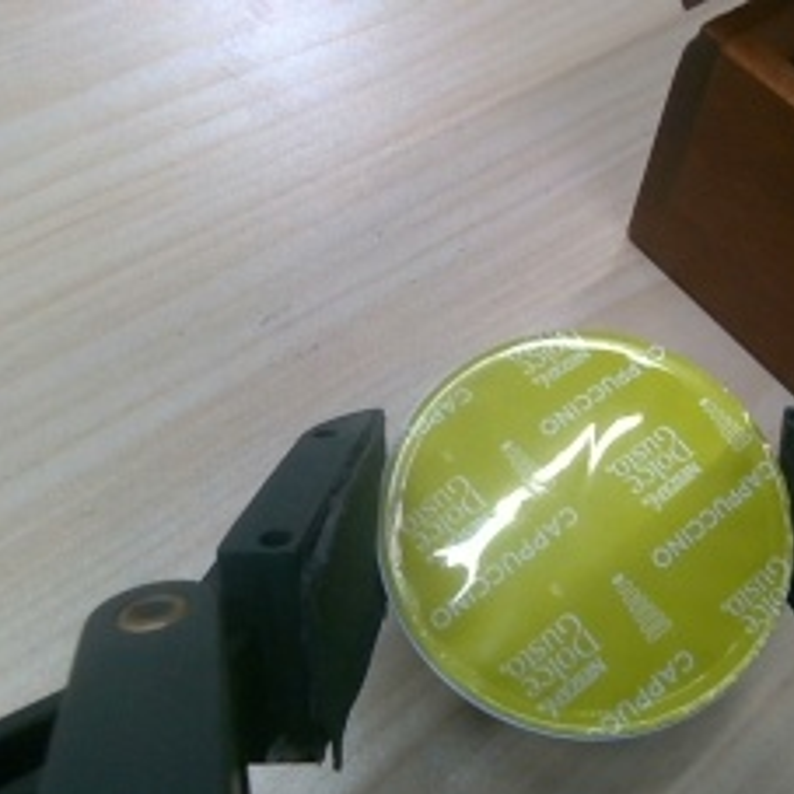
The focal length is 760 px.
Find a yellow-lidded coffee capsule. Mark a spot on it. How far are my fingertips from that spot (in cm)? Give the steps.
Where the fingertips would meet: pixel (575, 470), depth ≈ 11.4 cm
Yellow-lidded coffee capsule: pixel (589, 536), depth ≈ 8.1 cm
Ahead = object depth − fingertip depth = 8.1 − 11.4 = -3.3 cm
Right of the fingertips ≈ -0.1 cm
Down from the fingertips ≈ 0.5 cm
Total distance = √(ahead² + right² + down²) = √((-3.3)² + (-0.1)² + 0.5²) = 3.3 cm
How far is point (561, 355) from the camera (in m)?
0.09
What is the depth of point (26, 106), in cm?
16.8
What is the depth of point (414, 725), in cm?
12.1
